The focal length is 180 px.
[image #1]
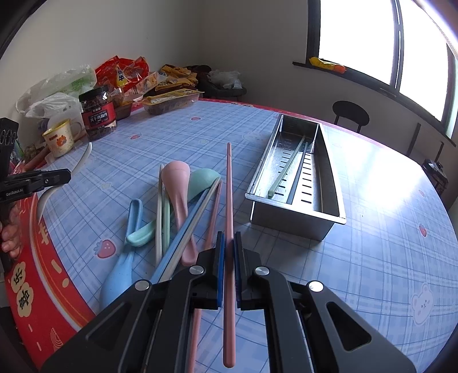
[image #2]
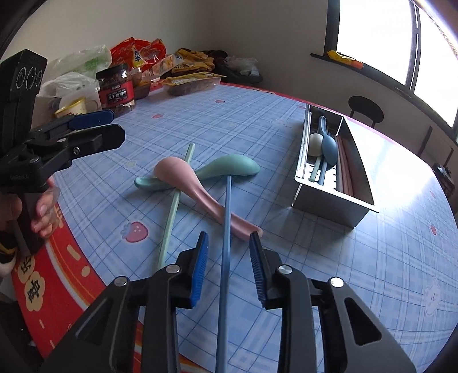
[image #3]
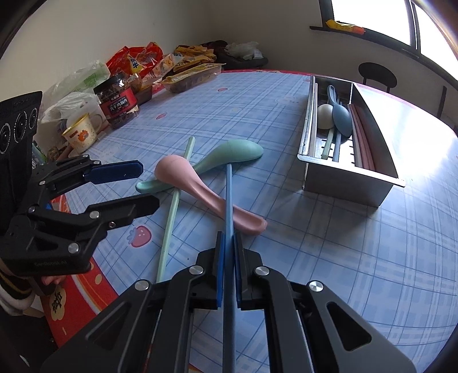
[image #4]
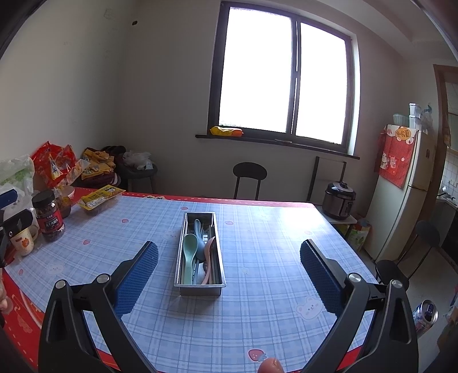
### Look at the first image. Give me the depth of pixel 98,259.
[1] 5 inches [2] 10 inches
1

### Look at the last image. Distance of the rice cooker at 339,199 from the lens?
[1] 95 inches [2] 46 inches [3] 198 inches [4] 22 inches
2

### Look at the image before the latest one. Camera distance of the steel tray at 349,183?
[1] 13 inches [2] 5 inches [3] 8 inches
2

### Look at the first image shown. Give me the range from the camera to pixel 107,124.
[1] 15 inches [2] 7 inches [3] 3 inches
1

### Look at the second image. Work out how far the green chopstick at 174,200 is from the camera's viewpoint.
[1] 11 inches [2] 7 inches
2

